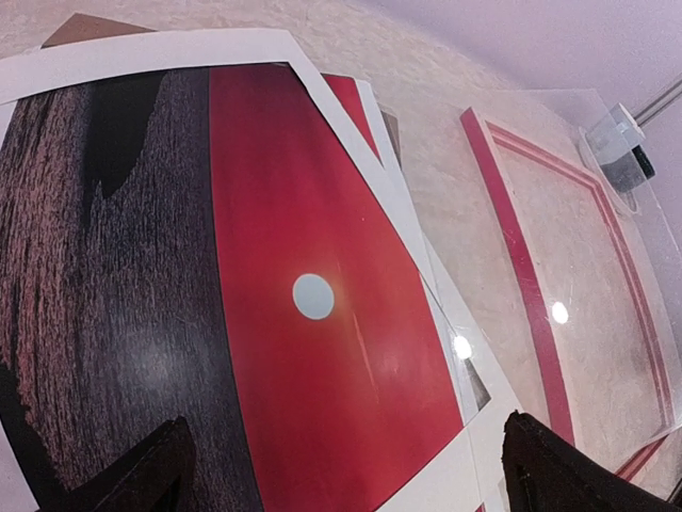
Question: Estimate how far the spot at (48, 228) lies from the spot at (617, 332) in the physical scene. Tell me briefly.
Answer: Roughly 0.554m in a straight line.

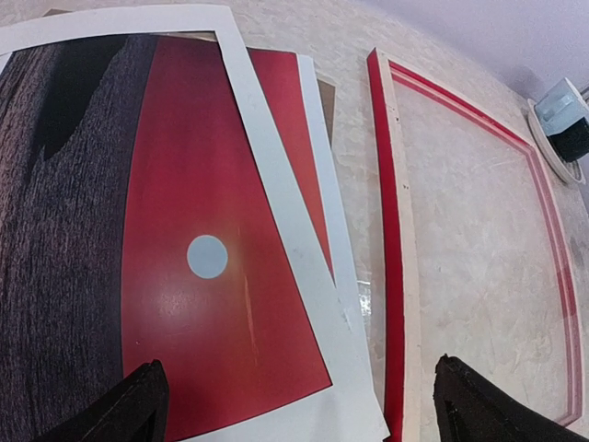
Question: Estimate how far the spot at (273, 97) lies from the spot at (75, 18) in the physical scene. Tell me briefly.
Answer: Roughly 0.213m in a straight line.

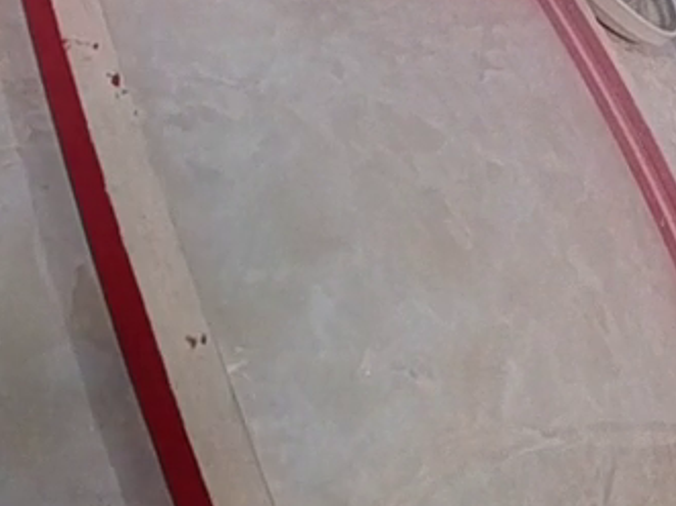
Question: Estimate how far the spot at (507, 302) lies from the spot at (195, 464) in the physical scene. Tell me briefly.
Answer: Roughly 0.154m in a straight line.

